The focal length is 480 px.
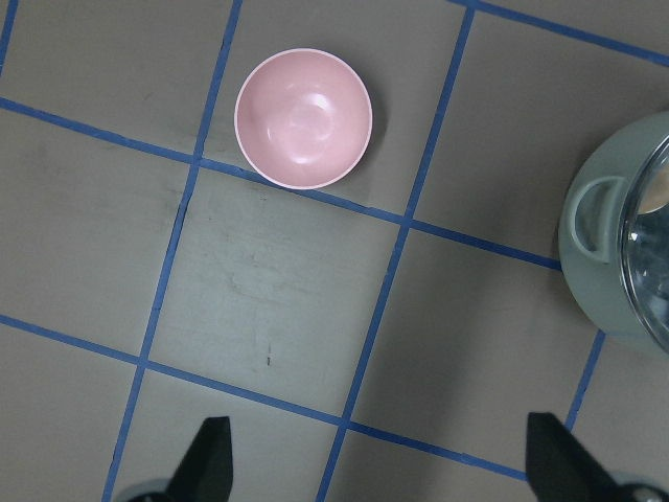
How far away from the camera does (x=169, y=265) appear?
539mm

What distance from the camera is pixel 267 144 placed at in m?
0.510

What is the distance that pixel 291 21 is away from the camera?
51.4 cm

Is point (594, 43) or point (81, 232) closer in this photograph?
point (594, 43)

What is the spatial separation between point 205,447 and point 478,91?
48.0 cm

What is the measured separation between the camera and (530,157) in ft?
1.689

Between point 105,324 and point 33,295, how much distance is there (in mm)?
88

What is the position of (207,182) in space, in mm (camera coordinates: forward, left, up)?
(530, 144, 74)

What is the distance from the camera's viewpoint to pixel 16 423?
56.0 centimetres

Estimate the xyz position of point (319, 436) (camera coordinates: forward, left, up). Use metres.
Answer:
(0.547, 0.022, -0.211)

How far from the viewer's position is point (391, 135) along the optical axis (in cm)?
51.9

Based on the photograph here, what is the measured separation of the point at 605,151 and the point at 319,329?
0.338 meters

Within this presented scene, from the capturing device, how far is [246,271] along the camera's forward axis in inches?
21.11

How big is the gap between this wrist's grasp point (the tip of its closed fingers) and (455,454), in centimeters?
43.6

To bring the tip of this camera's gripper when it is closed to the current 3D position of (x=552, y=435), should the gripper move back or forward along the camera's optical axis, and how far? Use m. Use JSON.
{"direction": "back", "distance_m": 0.032}

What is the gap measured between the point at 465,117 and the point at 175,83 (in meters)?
0.315

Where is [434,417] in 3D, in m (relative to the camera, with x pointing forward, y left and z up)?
(0.541, -0.107, -0.188)

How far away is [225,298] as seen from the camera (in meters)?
0.540

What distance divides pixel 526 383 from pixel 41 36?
2.149 feet

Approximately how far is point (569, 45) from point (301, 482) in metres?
0.560

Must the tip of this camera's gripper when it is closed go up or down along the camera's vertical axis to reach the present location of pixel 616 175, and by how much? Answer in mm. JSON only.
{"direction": "up", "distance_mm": 123}

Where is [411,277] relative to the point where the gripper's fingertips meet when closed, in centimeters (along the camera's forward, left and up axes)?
(36.9, -6.7, 2.8)

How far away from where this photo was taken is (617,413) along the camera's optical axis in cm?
53.3
